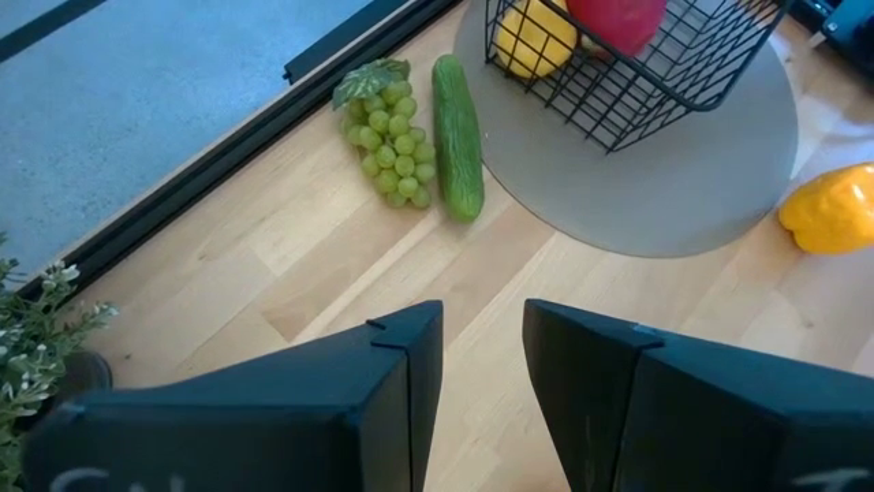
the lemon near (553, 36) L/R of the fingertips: right
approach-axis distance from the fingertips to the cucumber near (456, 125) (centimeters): 32
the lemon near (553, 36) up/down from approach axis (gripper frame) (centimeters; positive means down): -10
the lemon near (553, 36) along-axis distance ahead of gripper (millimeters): 326
